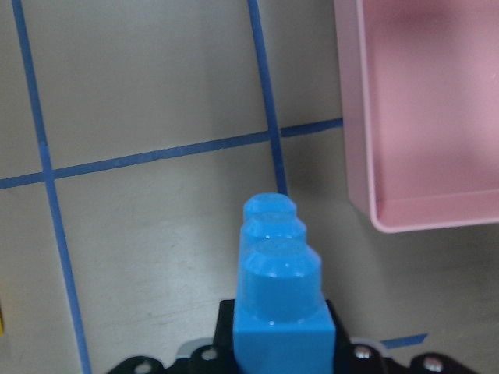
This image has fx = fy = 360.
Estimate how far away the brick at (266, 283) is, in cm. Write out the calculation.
True size ≈ 3.1 cm
Endpoints: (237, 283), (321, 283)
Apparent size = 321 - 237 = 84 px
Distance from the camera = focal length * true size / apparent size = 360 * 3.1 / 84 = 13.3 cm
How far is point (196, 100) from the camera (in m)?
0.369
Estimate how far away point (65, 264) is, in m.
0.379
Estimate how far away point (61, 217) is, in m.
0.376
